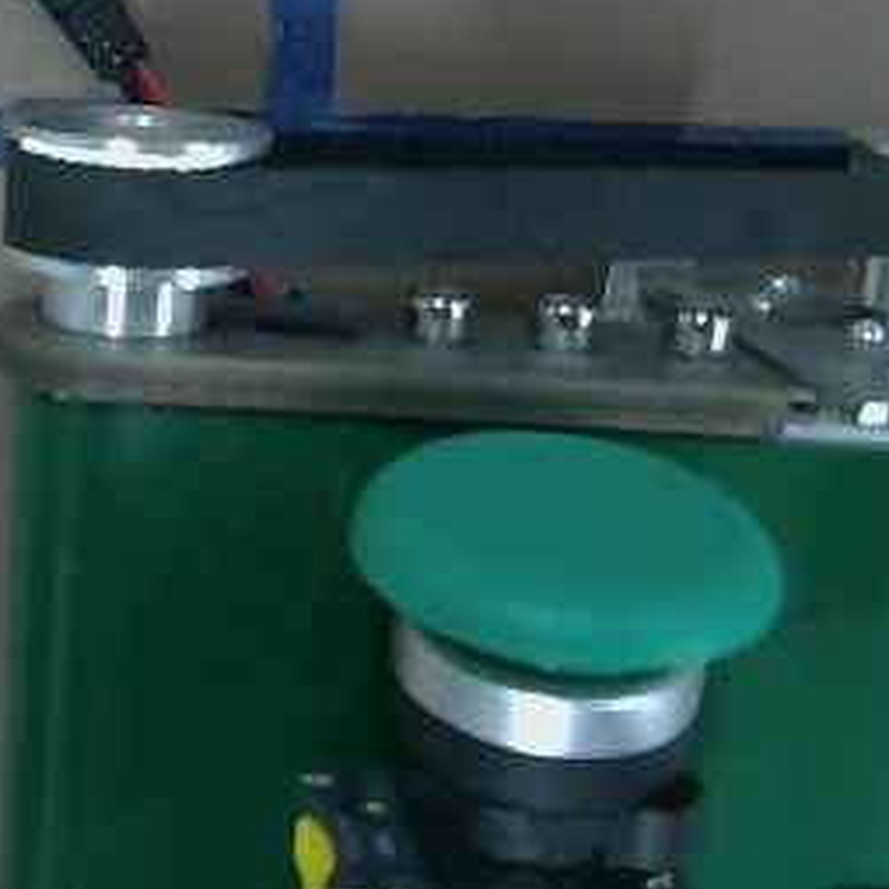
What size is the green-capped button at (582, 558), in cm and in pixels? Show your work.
Physical size ≈ 4.1 cm
Endpoints: (357, 502), (778, 607)
Size in the image = √((778 - 357)² + (607 - 502)²) = 434 px
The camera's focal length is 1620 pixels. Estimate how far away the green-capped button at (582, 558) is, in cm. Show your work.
Distance = focal length × physical size / size in the image = 1620 × 4.1 / 434 = 15.3 cm
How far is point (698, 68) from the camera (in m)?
0.232
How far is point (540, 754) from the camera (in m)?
0.154
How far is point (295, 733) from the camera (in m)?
0.178
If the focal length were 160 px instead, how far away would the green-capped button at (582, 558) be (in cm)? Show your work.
Distance = focal length × physical size / size in the image = 160 × 4.1 / 434 = 1.5 cm
